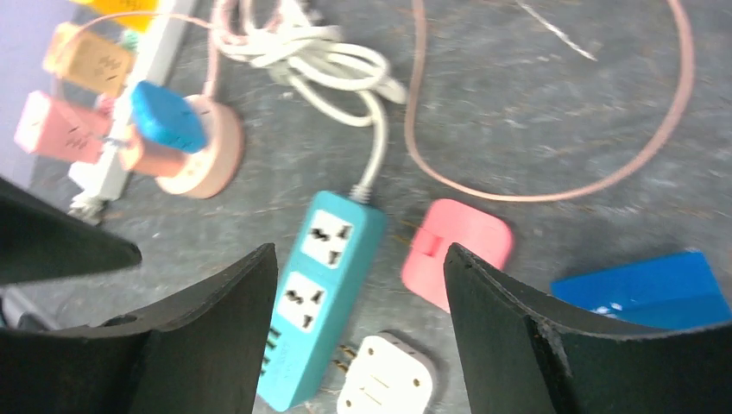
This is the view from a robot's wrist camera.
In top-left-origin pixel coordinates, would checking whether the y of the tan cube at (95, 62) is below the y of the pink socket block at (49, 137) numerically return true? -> Yes.
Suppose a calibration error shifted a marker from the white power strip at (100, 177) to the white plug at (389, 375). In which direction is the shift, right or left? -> Right.
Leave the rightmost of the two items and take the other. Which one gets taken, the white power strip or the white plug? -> The white power strip.
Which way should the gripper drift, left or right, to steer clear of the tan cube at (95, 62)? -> Right.
